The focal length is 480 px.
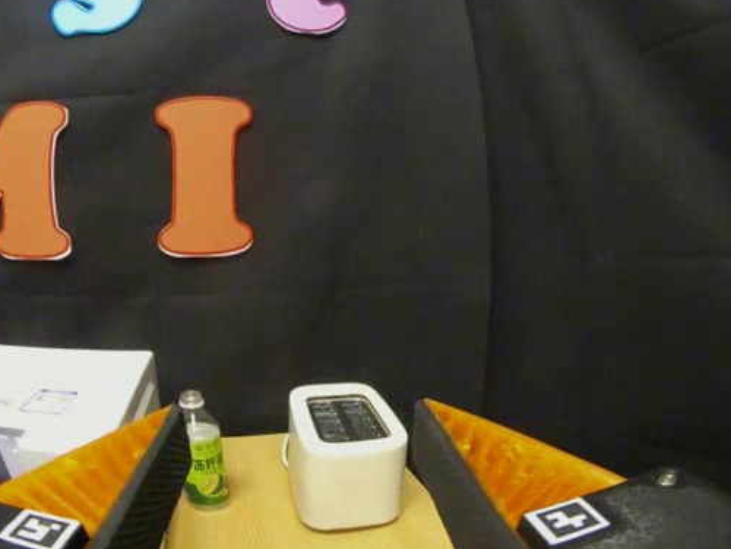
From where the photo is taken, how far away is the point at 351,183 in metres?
0.848

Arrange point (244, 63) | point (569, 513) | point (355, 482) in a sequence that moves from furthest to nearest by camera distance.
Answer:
point (244, 63) → point (355, 482) → point (569, 513)

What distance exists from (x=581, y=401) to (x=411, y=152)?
0.638 m

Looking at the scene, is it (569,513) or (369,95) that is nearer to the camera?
(569,513)

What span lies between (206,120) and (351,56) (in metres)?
0.320

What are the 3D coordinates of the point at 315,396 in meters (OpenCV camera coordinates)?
(-0.065, 0.193, 0.632)

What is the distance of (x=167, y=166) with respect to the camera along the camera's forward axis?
2.400 ft

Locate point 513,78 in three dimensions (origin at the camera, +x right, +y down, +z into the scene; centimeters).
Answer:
(33.2, -45.3, 88.1)

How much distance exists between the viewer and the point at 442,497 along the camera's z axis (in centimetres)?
12.3

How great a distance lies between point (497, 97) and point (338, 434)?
81.4 cm

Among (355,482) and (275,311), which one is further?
(275,311)

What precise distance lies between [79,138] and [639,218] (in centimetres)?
96.9

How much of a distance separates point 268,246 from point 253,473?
0.440 meters

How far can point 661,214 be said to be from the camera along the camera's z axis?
647 mm

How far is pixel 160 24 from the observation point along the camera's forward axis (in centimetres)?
67.6

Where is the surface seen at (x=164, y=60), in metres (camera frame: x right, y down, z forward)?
(-0.352, -0.425, 0.693)

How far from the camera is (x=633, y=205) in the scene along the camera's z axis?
0.690 m

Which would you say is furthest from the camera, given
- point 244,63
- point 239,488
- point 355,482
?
point 244,63

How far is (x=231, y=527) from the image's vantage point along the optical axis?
51.0 centimetres

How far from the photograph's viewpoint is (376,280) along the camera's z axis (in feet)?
2.911

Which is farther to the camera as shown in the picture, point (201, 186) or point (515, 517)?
point (201, 186)

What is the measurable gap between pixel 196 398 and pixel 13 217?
0.500 metres

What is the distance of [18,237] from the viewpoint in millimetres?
655
